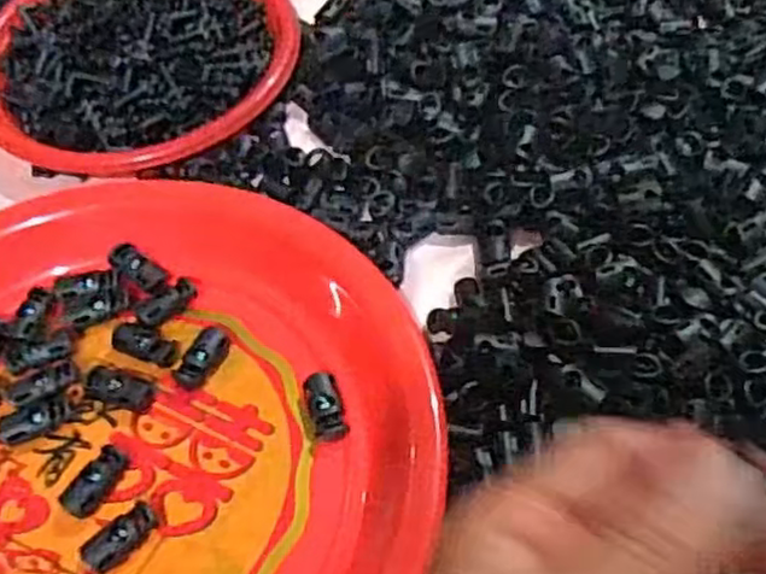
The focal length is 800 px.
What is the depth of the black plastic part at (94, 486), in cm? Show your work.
Edge pixels: (123, 452), (69, 514)
Actual size ≈ 3.0 cm
Size in pixels = √((123 - 69)² + (514 - 452)²) = 82 px
Distance from the camera = focal length · actual size / size in pixels = 800 · 3.0 / 82 = 29.3 cm
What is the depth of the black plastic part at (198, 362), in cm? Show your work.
Edge pixels: (225, 330), (180, 386)
Actual size ≈ 2.9 cm
Size in pixels = √((225 - 180)² + (386 - 330)²) = 72 px
Distance from the camera = focal length · actual size / size in pixels = 800 · 2.9 / 72 = 32.2 cm
